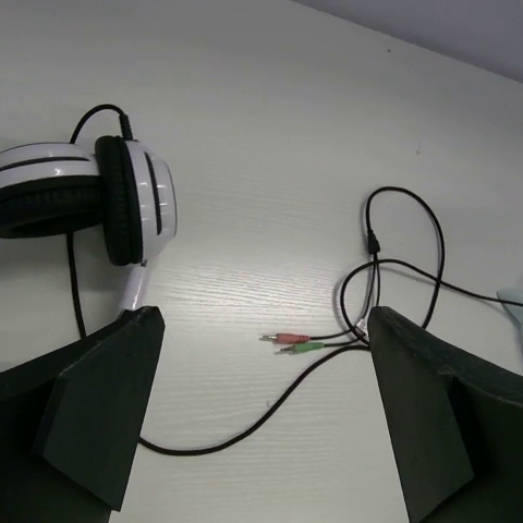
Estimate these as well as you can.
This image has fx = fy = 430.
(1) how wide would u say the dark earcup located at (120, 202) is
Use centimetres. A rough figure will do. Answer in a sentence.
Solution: From the image, the width of the dark earcup located at (120, 202) is estimated at 2cm.
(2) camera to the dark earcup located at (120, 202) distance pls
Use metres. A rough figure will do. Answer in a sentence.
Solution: The estimated depth of the dark earcup located at (120, 202) from the camera is 0.29m.
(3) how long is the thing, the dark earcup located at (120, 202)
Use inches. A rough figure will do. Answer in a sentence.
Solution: Taking its longest dimension, the dark earcup located at (120, 202) measures about 4in.
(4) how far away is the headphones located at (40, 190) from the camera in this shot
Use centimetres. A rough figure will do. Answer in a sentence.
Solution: The headphones located at (40, 190) is at a depth of 28cm.
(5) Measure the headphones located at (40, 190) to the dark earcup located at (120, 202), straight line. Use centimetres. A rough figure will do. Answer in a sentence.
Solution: The 3D distance between the headphones located at (40, 190) and the dark earcup located at (120, 202) comes to 5cm.
